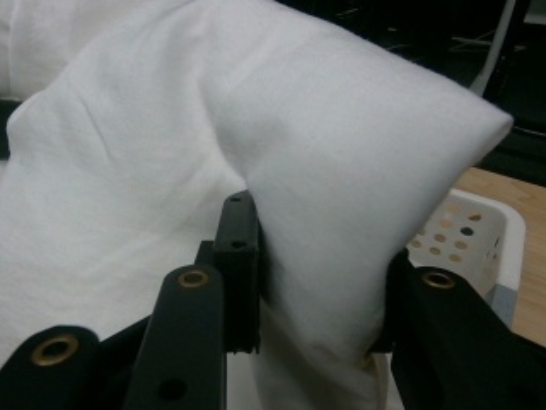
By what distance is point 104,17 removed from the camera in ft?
0.488

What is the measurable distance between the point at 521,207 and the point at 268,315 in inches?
13.79

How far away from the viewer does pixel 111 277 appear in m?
0.107

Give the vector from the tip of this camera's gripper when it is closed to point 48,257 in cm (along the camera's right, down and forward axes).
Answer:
(-8.5, 1.2, 1.8)

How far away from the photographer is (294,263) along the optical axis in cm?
8.3

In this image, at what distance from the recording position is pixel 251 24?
97 millimetres

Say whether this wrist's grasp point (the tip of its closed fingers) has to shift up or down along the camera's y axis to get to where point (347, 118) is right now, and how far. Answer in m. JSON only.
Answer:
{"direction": "up", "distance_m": 0.023}

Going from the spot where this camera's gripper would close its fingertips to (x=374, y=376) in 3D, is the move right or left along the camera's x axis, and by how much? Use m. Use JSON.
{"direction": "right", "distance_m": 0.019}

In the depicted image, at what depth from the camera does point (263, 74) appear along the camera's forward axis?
90 mm

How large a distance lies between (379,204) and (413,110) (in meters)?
0.018

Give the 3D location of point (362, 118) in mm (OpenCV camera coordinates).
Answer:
(17, -17, 72)

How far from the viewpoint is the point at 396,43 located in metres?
1.743

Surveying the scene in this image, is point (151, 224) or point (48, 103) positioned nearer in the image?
point (151, 224)

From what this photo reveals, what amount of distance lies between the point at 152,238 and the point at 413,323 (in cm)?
7.8

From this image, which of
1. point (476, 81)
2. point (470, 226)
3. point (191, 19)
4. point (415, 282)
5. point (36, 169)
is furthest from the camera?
point (476, 81)

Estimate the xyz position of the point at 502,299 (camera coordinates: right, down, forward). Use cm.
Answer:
(12.3, 5.1, 20.3)

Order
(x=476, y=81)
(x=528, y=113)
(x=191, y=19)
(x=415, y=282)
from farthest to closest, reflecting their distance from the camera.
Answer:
(x=476, y=81)
(x=528, y=113)
(x=191, y=19)
(x=415, y=282)

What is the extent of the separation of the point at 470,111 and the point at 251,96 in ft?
0.158

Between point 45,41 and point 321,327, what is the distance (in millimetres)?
154

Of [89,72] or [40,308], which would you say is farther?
[89,72]

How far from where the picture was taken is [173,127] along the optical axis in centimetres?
11.1

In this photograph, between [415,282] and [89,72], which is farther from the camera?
[89,72]

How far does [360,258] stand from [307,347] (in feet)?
0.081

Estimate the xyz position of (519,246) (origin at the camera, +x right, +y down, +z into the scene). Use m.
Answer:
(0.146, 0.025, 0.226)

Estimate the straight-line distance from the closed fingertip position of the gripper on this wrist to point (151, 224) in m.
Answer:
0.042

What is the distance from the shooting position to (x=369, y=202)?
0.072 metres

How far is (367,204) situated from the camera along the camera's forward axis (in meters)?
0.072
